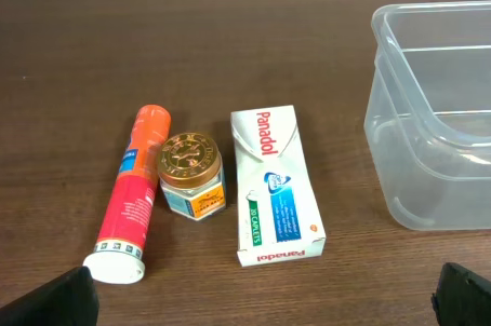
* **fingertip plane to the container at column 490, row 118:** 23 centimeters
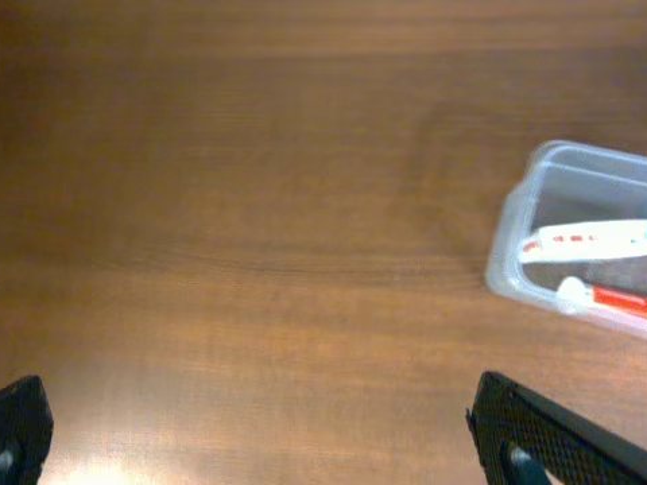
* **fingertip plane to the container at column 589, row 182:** 32 centimeters
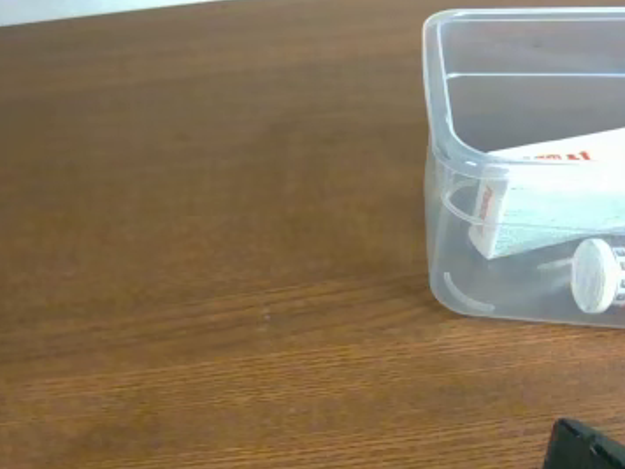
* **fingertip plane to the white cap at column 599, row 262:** 16 centimeters
